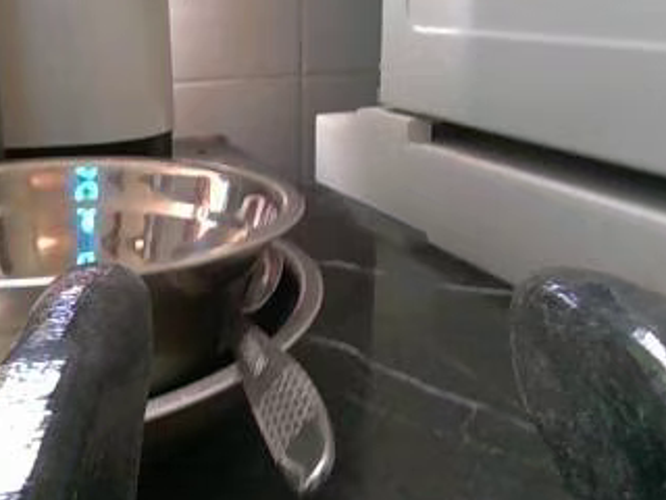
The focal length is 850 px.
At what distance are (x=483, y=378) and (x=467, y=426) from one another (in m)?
0.029

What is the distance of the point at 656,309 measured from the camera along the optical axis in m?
0.084

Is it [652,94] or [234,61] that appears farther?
[234,61]

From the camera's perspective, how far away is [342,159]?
55.9 centimetres

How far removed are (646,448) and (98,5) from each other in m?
0.445

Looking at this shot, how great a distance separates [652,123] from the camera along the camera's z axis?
334mm

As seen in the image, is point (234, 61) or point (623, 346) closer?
point (623, 346)

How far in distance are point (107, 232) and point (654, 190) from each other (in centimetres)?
21.9

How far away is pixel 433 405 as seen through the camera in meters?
0.243

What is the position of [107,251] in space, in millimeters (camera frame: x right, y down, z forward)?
(-78, 0, 279)

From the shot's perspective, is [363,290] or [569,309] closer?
[569,309]

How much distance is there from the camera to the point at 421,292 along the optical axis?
0.324m

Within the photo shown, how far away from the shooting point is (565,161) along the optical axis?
401 millimetres

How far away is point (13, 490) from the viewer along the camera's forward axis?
5.9 cm

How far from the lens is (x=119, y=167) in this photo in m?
0.286

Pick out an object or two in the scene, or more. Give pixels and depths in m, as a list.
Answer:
- utensil handle [286,411]: 0.142 m

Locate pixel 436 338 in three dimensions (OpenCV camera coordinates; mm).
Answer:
(34, 29, 284)

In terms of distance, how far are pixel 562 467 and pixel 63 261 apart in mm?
220
